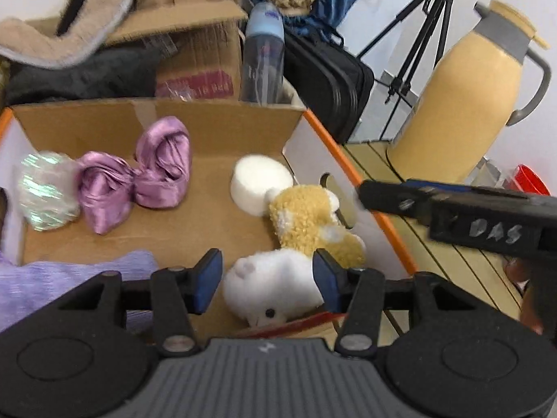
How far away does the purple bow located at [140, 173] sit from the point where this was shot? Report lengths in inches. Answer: Approximately 9.7 in
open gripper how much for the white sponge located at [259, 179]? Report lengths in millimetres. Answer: Approximately 61 mm
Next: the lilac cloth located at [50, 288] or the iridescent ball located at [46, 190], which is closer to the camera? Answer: The lilac cloth
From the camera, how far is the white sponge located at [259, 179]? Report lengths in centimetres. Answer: Approximately 28.5 cm
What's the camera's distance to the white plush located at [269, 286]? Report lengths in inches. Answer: Approximately 7.5 in
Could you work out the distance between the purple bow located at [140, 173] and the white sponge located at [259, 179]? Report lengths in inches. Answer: Approximately 4.3 in
